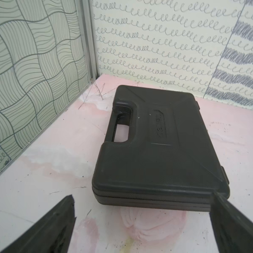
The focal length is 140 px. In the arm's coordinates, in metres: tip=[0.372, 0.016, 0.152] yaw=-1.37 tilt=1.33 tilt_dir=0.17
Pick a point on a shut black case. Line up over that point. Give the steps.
Shut black case: at (153, 149)
Going straight down, the gripper lands at: (132, 249)
Gap right in the image ≈ 0.024 m
Gap up in the image ≈ 0.099 m
Image right, in the arm's axes = (cos(yaw), sin(yaw)) = (cos(-1.37), sin(-1.37)) = (0.199, -0.980)
Image up, in the arm's axes = (-sin(yaw), cos(yaw)) = (0.980, 0.199)
Move = gap right × image right + gap up × image up = 0.024 × (0.199, -0.980) + 0.099 × (0.980, 0.199) = (0.102, -0.004) m
Target = tip + move = (0.372, 0.016) + (0.102, -0.004) = (0.474, 0.012) m
Length of the move = √(0.102² + (-0.004)²) = 0.102 m
Lined up before the move (within 0.02 m)? 0.102 ≥ 0.02, so no
